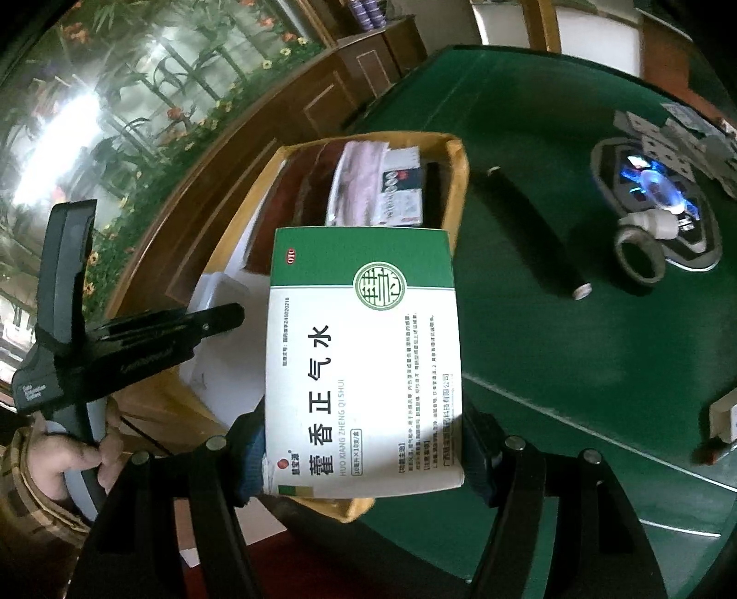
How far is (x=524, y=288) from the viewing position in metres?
0.19

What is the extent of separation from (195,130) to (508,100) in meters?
0.92

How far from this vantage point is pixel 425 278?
10.3 cm

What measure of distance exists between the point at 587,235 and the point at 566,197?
1.80 inches

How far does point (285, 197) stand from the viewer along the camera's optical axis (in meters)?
0.27

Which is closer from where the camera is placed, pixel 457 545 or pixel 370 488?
pixel 370 488

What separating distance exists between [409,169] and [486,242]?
3.66 inches

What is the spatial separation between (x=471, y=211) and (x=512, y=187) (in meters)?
0.05

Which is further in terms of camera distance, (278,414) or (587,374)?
(587,374)

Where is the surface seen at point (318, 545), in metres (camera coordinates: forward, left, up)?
(0.168, 0.039, -0.187)

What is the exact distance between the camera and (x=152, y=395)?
2.629 ft

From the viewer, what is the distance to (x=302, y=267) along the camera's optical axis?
0.331 ft

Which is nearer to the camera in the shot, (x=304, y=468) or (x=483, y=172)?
(x=304, y=468)

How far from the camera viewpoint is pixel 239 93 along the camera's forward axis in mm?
734

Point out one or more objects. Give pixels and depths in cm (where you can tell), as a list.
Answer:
- small carton (723,415)
- black cylinder (530,231): 20.7 cm
- white dropper bottle (652,224)
- yellow cardboard box (456,184): 20.4 cm
- lit blue control panel (654,198)

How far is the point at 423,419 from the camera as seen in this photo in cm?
9.0

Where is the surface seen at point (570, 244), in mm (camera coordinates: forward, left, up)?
(188, -170, 56)

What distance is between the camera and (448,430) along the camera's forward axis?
9.0cm
